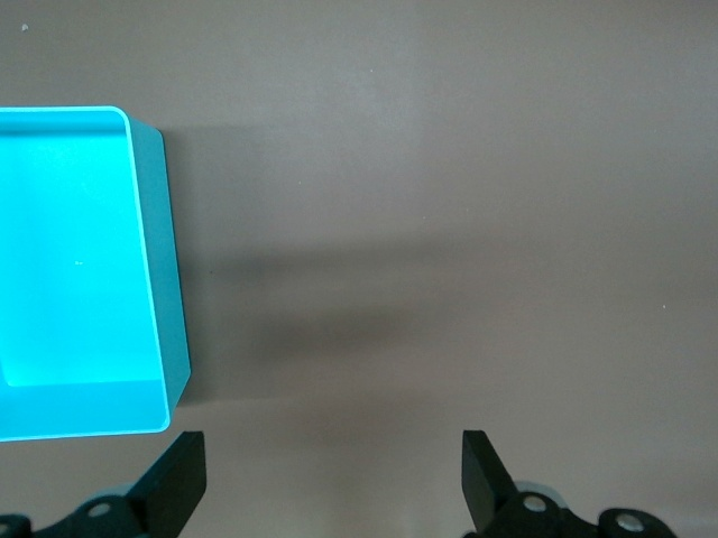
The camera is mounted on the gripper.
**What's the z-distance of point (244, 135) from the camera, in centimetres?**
48.1 centimeters

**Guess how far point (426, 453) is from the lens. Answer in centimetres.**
59.6 centimeters

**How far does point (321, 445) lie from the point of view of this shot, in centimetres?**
58.2 centimeters

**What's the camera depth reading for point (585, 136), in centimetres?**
50.7 centimeters

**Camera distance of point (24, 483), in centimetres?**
56.6 centimeters

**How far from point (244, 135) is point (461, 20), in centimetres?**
26.8 centimeters

